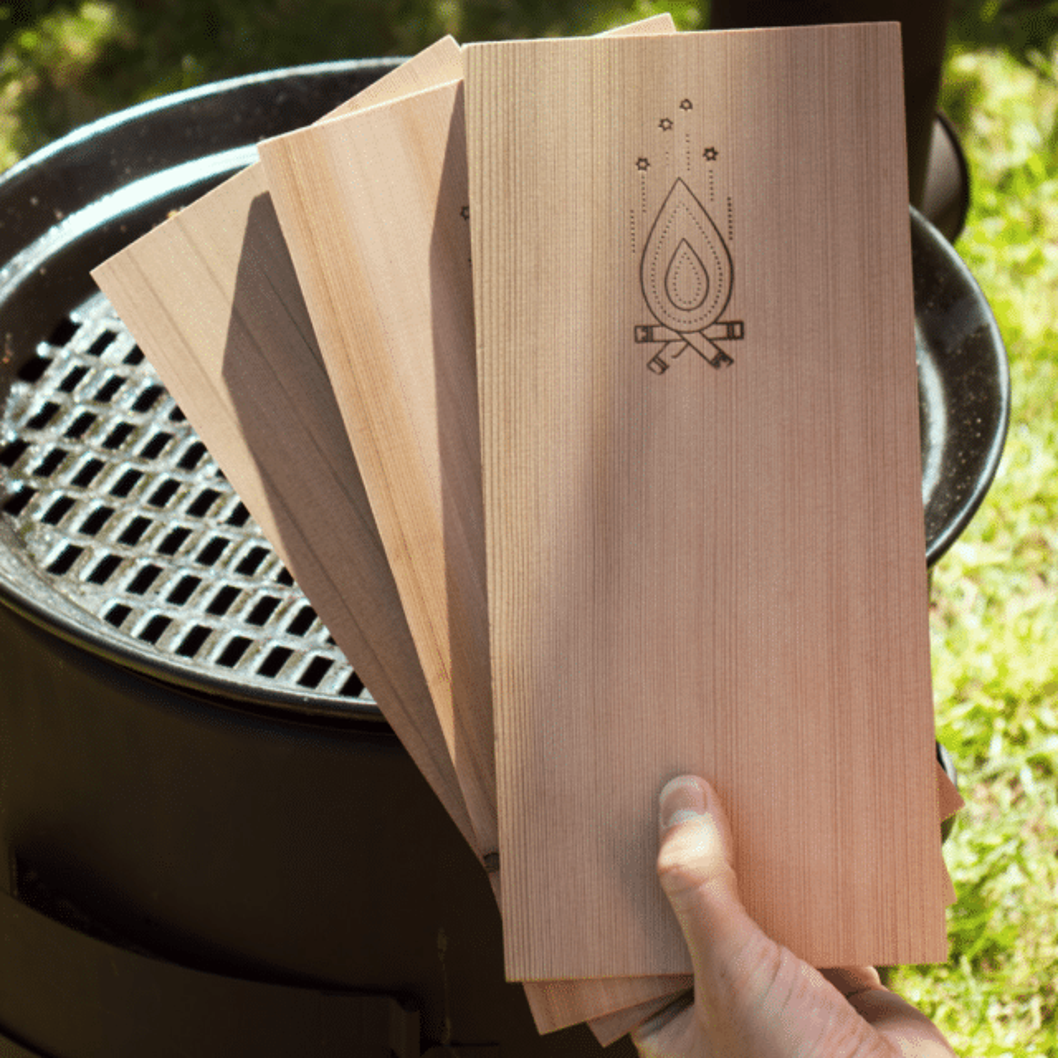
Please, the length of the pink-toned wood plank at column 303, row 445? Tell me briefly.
I'd guess 11.3 in.
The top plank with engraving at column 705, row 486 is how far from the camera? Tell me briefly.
The camera is 22.3 in from the top plank with engraving at column 705, row 486.
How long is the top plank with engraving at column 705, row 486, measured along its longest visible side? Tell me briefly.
I'd say 10.9 in.
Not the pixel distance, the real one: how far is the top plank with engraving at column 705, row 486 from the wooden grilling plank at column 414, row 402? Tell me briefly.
Somewhere around 3.7 in.
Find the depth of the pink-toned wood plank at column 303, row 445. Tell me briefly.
Roughly 24.1 in.
